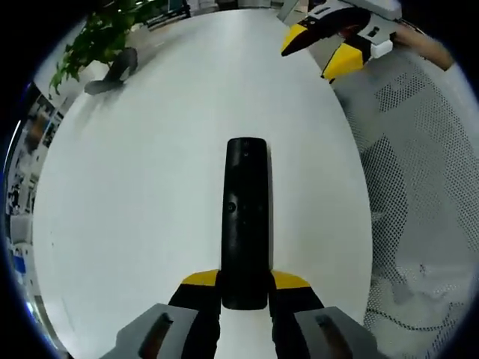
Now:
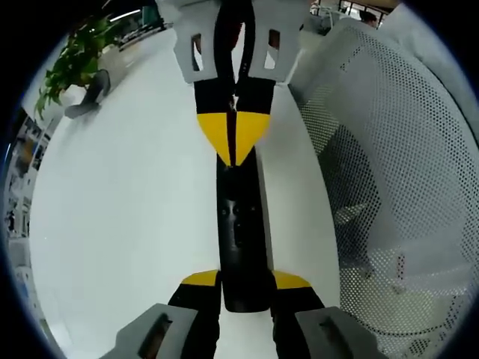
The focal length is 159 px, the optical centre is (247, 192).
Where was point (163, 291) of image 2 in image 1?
hidden
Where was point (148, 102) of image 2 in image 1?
[185, 84]
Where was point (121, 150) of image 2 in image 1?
[153, 132]
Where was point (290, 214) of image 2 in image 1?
[338, 220]
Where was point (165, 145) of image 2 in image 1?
[211, 133]
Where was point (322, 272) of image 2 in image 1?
[358, 276]
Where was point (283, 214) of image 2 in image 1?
[333, 220]
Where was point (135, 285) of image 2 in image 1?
[163, 285]
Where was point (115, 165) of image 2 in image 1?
[145, 148]
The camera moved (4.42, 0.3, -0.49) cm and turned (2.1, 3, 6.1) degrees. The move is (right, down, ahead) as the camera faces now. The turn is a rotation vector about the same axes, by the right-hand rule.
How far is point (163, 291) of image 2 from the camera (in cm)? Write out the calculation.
Match in image 1: hidden, so can't triangulate
Depth by eye ≈ 11.8 cm
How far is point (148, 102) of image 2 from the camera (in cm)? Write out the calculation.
Match in image 1: (185, 84)
Lens distortion: too large to triangulate
Depth by eye ≈ 20.4 cm
